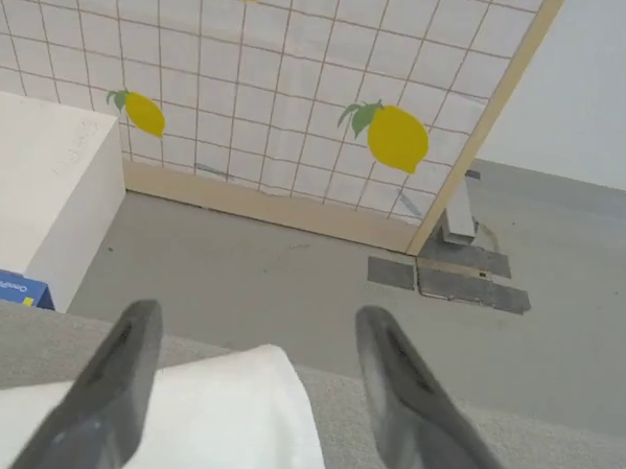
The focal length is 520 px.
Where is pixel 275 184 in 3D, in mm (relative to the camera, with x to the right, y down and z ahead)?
(-55, -72, 755)

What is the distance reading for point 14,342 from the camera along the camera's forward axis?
0.24m

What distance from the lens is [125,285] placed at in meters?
0.69

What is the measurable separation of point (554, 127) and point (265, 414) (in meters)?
0.78

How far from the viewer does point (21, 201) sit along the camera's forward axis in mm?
564

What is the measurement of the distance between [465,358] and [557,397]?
0.12 metres

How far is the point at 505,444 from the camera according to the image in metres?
0.27

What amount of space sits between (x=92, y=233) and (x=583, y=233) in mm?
786

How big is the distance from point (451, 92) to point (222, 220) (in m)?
0.37

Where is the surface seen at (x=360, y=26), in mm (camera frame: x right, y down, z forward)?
(49, -222, 580)

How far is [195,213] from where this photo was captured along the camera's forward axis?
80.0 cm

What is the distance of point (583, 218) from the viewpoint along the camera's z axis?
3.098 ft

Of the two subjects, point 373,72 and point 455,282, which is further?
point 455,282

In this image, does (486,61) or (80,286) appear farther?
(80,286)

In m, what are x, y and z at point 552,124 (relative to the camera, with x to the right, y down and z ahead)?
(0.368, -0.168, 0.870)

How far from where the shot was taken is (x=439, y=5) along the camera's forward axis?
22.00 inches

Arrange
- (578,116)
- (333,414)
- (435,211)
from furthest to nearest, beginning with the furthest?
1. (578,116)
2. (435,211)
3. (333,414)

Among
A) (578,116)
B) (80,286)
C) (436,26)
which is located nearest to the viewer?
(436,26)

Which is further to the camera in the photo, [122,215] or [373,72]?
[122,215]

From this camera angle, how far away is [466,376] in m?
0.69

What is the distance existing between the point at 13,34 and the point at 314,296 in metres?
0.52

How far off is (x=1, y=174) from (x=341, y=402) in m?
0.54

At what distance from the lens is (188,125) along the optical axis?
2.280 feet
